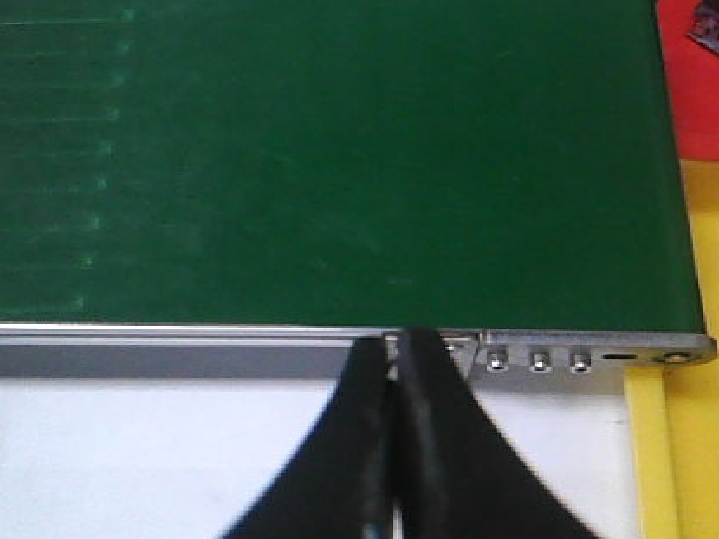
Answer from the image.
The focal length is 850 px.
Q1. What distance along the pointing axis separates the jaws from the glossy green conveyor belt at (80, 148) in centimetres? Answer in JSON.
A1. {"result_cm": 19.8}

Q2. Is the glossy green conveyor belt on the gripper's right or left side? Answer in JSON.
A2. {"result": "left"}

